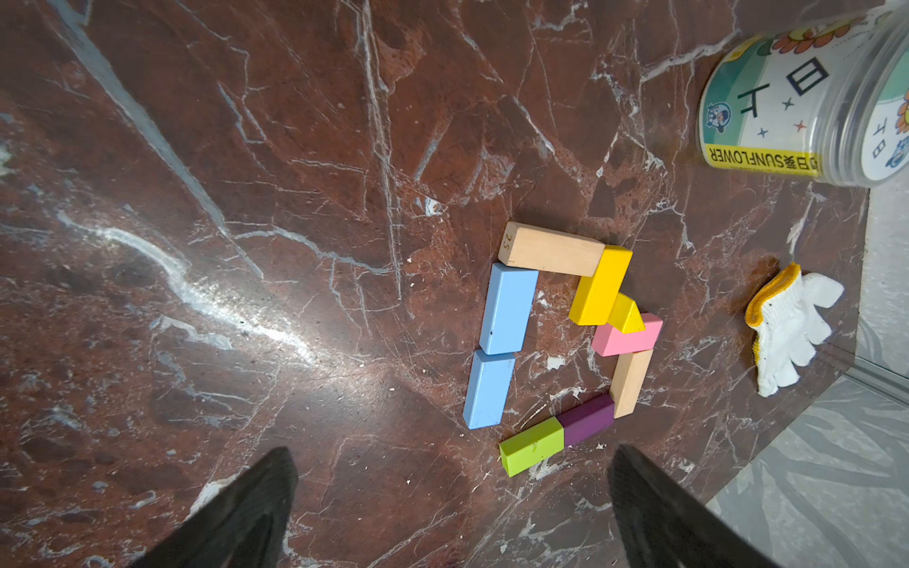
Operator: Would the yellow block @ 598,288 make it through a 6 cm-wide passage?
Robot: Yep
Operator: I'm curious how long the yellow block @ 598,288 is. Use centimetres. Reply in plain English.
Robot: The length of the yellow block @ 598,288 is about 6.1 cm.
Operator: How far does the purple block @ 588,419 lie from the point of view of this shot in centimetres? Reply in plain English.
Robot: The purple block @ 588,419 is at a depth of 30.7 cm.
Operator: camera to the light blue block @ 494,368 distance pls
Use centimetres. Reply in plain English.
Robot: The estimated depth of the light blue block @ 494,368 from the camera is 23.5 cm.
Operator: Looking at this photo, what's the depth of the pink block @ 613,341 in centimetres? Reply in plain English.
Robot: From the look of it, the pink block @ 613,341 is 27.1 cm from the camera.
Operator: From the camera, how far is the yellow block @ 598,288 in centimetres? Reply in plain English.
Robot: From the viewpoint of this photo, the yellow block @ 598,288 is 24.2 cm away.
